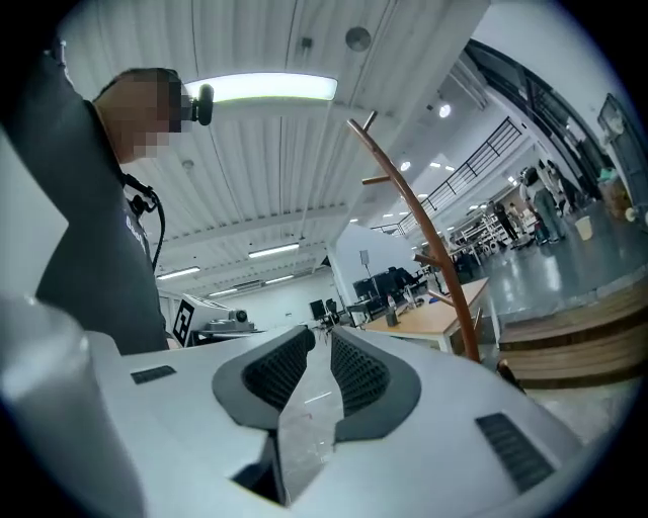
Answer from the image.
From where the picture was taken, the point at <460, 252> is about 3.41 m away.
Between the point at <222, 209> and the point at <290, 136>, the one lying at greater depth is the point at <222, 209>.
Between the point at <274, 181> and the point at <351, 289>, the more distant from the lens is the point at <351, 289>.
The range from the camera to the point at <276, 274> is 5.14 m.
